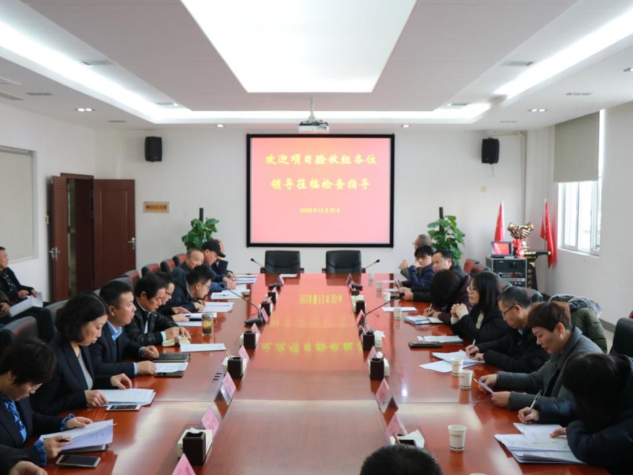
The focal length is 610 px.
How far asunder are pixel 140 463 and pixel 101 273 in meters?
8.51

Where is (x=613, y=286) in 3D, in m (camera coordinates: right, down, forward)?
(3.60, 0.60, 7.45)

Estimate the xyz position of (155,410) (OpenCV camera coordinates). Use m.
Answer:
(-0.70, 0.75, 2.66)

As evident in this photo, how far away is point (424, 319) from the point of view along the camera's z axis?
4.77 meters

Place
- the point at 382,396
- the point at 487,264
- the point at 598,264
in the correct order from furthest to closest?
the point at 487,264 → the point at 598,264 → the point at 382,396

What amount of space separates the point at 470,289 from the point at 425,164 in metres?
6.28

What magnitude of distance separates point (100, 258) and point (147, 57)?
5.66m

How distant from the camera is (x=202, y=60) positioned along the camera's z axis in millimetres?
5313

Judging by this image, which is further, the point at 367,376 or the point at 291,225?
the point at 291,225

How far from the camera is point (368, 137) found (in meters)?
10.1

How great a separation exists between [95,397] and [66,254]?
6.90m

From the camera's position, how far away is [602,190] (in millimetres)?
7717

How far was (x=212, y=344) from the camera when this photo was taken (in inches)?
153

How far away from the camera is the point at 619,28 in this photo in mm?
4924

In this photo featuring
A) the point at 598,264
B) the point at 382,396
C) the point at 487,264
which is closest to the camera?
the point at 382,396

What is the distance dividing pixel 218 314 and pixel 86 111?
14.0 feet

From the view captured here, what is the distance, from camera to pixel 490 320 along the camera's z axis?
3884 millimetres

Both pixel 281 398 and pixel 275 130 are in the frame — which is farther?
pixel 275 130

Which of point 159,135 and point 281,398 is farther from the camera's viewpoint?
point 159,135

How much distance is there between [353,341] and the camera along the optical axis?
13.1ft

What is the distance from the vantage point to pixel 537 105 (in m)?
7.27

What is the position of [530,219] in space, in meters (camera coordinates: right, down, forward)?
(3.52, -0.30, 10.10)

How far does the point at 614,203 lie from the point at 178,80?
208 inches
